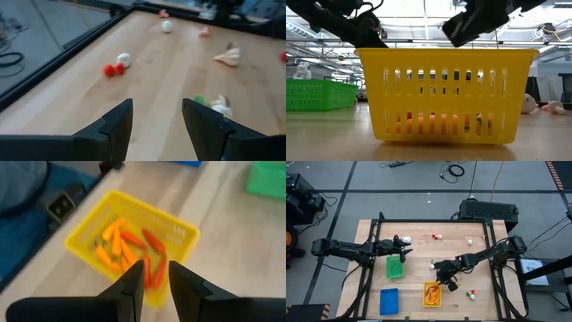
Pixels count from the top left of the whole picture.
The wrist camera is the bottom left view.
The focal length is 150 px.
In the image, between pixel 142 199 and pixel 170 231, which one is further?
pixel 142 199

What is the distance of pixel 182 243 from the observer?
0.212 metres

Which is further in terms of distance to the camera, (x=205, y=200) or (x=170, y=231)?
(x=205, y=200)

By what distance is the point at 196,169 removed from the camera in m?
0.313

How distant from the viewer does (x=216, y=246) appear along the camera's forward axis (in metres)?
0.237

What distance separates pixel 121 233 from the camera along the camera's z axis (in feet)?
0.790

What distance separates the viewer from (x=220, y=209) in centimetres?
26.5

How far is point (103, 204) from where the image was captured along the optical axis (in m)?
0.223

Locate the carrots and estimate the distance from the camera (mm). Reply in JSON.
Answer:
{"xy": [119, 248], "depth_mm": 229}

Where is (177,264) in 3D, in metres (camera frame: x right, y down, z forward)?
(0.023, 0.015, 0.099)

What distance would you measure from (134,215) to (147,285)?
0.366ft

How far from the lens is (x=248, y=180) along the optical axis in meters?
0.259

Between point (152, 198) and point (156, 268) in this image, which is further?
point (152, 198)

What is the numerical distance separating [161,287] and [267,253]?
181 millimetres

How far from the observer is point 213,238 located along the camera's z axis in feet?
0.798

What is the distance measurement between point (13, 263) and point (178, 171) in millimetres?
369

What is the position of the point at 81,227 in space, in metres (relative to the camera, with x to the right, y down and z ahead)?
(-0.088, -0.022, 0.206)

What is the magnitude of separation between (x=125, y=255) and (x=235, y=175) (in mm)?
282
